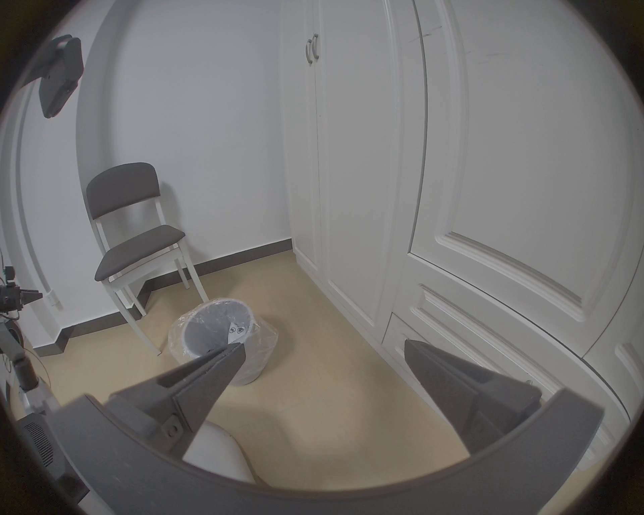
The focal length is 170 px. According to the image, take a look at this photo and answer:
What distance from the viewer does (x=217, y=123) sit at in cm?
74.0

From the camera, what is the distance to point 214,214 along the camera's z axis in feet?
3.164

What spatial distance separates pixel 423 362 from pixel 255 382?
2.101 ft

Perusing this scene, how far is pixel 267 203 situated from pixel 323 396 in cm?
110.1

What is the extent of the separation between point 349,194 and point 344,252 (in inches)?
7.81

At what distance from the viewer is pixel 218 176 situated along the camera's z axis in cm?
88.4

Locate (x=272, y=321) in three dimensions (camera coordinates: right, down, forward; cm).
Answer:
(-22.4, 28.6, 74.7)

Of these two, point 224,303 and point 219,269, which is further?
point 219,269

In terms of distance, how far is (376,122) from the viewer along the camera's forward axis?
1.026 feet

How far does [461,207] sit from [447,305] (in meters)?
0.188

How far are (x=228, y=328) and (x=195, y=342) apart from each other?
129mm

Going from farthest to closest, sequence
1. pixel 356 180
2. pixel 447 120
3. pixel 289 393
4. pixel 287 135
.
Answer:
pixel 287 135, pixel 289 393, pixel 356 180, pixel 447 120

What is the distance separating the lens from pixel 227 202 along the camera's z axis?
0.976 m

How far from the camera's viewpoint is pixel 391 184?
1.126 ft

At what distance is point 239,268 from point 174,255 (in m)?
0.582

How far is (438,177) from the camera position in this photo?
249 millimetres

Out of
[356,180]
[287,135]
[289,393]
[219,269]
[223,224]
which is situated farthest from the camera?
[219,269]

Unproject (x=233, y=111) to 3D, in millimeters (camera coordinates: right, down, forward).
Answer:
(-513, -855, 752)

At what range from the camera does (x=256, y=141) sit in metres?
0.903

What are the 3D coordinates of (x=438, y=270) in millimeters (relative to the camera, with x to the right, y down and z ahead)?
(222, 22, 292)

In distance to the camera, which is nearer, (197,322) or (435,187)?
(435,187)

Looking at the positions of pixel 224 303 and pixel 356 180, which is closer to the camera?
pixel 356 180

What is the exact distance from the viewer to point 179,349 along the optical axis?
14.27 inches
